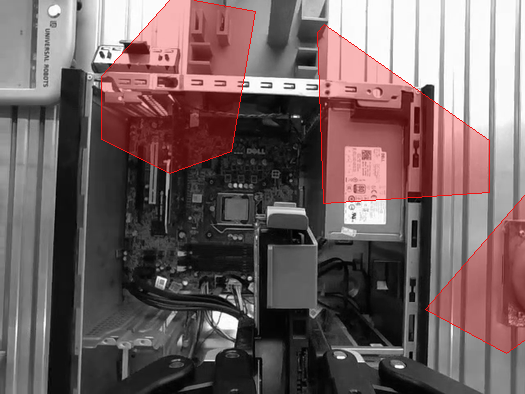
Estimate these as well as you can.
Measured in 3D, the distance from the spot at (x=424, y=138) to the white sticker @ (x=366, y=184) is 7.1 cm.
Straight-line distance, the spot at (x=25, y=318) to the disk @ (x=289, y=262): 51.4 cm.
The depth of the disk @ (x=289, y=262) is 12.7 cm.
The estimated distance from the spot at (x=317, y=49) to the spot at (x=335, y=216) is 24.8 cm.
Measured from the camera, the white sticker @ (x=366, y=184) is 32.5 cm away.
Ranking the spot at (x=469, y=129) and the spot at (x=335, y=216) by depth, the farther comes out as the spot at (x=469, y=129).
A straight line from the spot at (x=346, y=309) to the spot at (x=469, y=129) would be 33.0 cm long.
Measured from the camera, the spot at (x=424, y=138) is 31.5 cm away.
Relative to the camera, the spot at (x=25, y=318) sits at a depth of 46.7 cm.
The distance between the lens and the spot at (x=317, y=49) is 43.7 cm.
